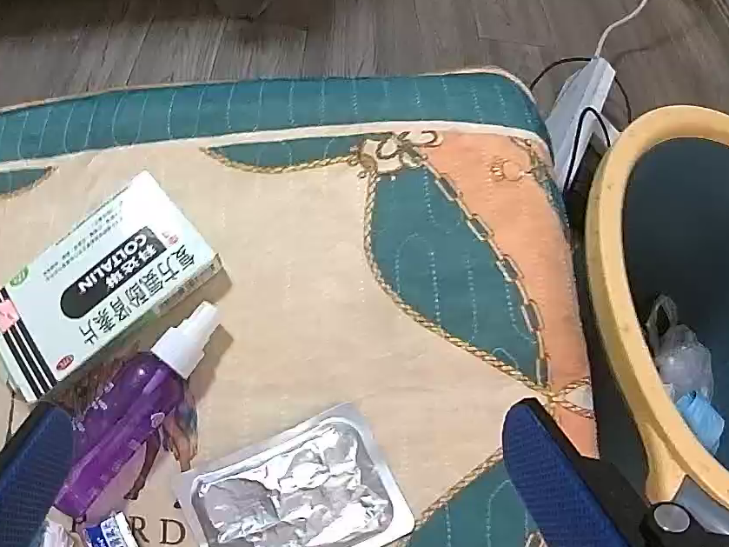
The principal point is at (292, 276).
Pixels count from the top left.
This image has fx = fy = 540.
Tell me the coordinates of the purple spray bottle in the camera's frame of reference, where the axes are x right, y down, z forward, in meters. (-0.067, 0.061, 0.238)
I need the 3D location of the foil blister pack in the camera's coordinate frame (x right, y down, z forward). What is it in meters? (0.007, 0.111, 0.228)
